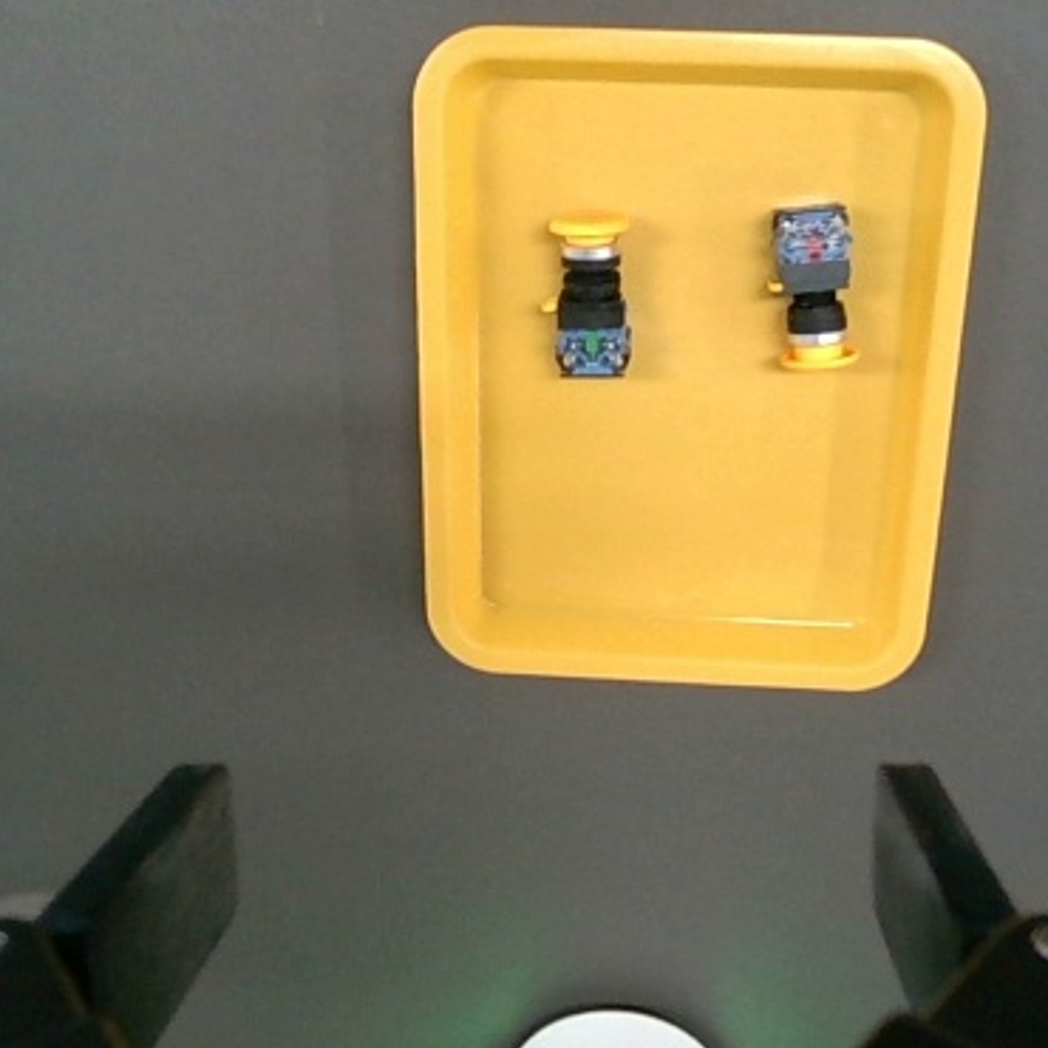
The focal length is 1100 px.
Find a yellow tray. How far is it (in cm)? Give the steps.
Position in the image: (715, 514)
Edges: (681, 680), (702, 35)
Size in pixels = sqrt((702 - 681)^2 + (680 - 35)^2) = 645 px
True size: about 33.2 cm
Depth = focal length * true size / size in pixels = 1100 * 33.2 / 645 = 56.6 cm
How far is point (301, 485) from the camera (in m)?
0.604
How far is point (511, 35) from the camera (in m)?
0.505
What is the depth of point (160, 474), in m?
0.608
